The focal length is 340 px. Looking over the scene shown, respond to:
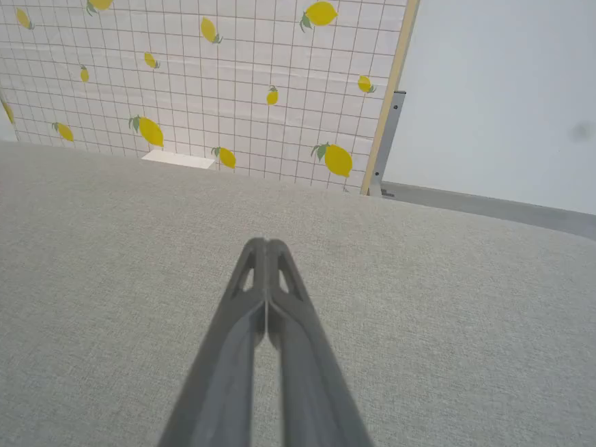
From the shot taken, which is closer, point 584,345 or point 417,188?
point 584,345

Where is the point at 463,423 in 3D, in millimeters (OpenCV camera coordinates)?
(108, 132, 237)

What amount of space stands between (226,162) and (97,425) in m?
0.89

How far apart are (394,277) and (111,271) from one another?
0.882ft

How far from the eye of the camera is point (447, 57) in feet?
3.14

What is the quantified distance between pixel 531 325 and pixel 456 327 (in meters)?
0.07

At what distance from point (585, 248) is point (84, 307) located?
569 millimetres

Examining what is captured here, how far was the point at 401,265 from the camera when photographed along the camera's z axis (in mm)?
360

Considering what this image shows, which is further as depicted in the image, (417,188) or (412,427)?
(417,188)

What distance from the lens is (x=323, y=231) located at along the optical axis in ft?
1.29

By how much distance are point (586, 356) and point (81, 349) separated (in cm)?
40.4

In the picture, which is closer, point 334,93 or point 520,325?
point 520,325

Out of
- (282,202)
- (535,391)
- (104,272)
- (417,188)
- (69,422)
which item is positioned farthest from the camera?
(417,188)

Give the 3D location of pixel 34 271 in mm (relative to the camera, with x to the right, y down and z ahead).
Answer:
(-242, 45, 283)

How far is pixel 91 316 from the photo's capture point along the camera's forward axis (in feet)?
0.84

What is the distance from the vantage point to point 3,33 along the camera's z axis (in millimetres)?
898

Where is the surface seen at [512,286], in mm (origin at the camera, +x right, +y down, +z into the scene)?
(211, 63, 361)

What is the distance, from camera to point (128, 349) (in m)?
0.24

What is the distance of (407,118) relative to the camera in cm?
105.9

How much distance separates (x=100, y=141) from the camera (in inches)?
41.77

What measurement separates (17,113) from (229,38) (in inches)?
32.88

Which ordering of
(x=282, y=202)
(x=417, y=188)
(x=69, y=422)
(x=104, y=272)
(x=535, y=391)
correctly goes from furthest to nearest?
(x=417, y=188)
(x=282, y=202)
(x=104, y=272)
(x=535, y=391)
(x=69, y=422)

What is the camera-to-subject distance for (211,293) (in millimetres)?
293
